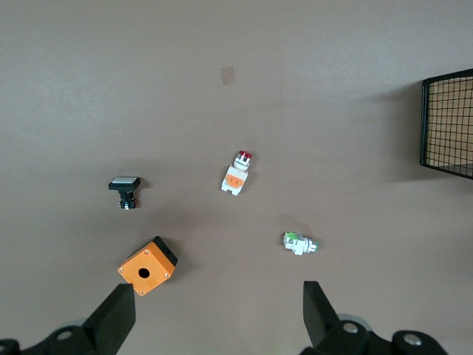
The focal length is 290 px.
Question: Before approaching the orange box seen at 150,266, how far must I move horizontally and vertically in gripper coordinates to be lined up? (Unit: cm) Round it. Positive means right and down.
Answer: (-15, 13)

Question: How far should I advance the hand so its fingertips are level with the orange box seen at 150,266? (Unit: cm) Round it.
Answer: 35

